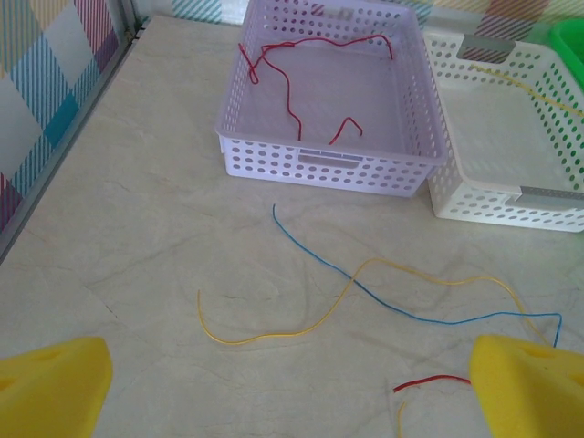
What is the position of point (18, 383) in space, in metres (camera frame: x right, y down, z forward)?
(-0.050, 0.031, 0.067)

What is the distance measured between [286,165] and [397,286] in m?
0.183

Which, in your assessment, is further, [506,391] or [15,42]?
[15,42]

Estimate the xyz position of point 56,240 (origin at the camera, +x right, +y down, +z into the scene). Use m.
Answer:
(-0.247, 0.022, 0.380)

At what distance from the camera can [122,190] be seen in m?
0.423

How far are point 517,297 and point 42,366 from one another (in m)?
0.448

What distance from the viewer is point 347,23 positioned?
22.93 inches

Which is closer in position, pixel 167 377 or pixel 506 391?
pixel 506 391

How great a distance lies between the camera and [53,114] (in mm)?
490

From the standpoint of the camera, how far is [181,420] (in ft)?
0.993

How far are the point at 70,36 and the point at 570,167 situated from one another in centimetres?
71.8

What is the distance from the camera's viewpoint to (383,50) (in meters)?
0.608

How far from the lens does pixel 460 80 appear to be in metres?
0.573

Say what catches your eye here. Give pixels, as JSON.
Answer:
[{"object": "loose yellow strand", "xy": [297, 334]}, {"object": "red cable", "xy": [288, 99]}, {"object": "blue strand", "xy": [402, 311]}]

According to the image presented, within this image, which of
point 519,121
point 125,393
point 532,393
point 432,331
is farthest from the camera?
point 519,121

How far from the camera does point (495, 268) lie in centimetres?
41.2

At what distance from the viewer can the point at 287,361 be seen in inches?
13.25

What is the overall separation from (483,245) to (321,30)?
425 mm
